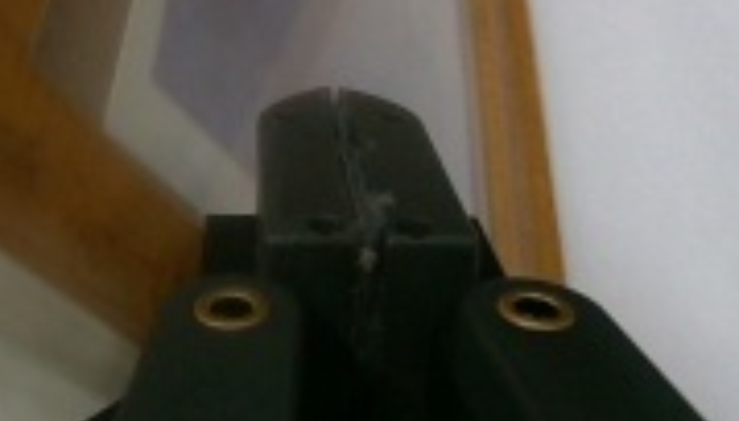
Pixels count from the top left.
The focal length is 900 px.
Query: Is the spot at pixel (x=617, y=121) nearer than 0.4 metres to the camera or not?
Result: Yes.
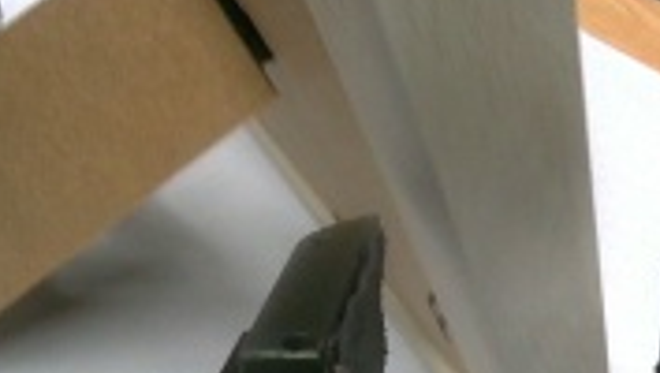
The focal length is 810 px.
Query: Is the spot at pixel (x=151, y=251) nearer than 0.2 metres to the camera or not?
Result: No.
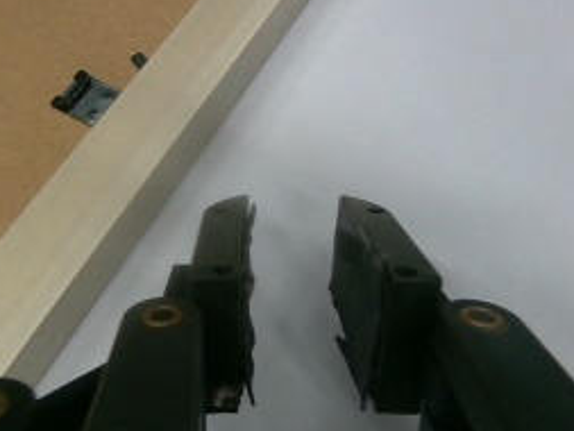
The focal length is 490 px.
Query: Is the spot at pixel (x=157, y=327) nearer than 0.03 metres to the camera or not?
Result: No.
